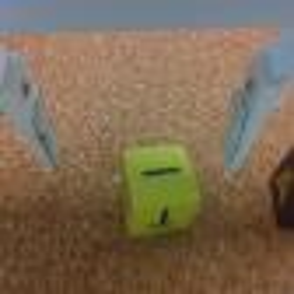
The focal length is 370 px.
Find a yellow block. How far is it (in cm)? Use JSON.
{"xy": [162, 190], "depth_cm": 18.0}
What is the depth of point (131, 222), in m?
0.188
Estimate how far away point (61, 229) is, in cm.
19.9
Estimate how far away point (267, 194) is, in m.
0.229
